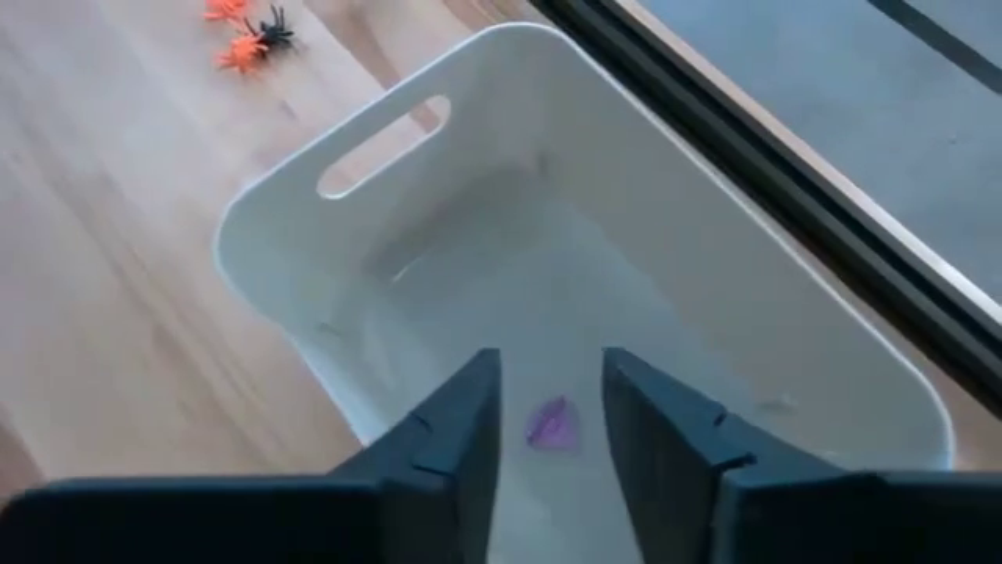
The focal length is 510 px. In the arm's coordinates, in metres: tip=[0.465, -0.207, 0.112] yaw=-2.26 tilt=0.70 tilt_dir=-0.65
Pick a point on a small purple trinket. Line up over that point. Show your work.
Small purple trinket: pixel (551, 433)
Where the gripper would land: (544, 416)
Error right in the picture ≈ 0.003 m
Error up in the picture ≈ -0.007 m
Picture right, in the arm's axes = (cos(yaw), sin(yaw)) = (cos(-2.26), sin(-2.26)) = (-0.636, -0.772)
Picture up, in the arm's axes = (-sin(yaw), cos(yaw)) = (0.772, -0.636)
Move = error right × picture right + error up × picture up = 0.003 × (-0.636, -0.772) + (-0.007) × (0.772, -0.636) = (-0.007, 0.002) m
Goal = tip + move = (0.465, -0.207) + (-0.007, 0.002) = (0.458, -0.205) m
Distance to move = √((-0.007)² + 0.002²) = 0.007 m
Lined up to begin with (within 0.02 m)? 0.007 < 0.02, so yes
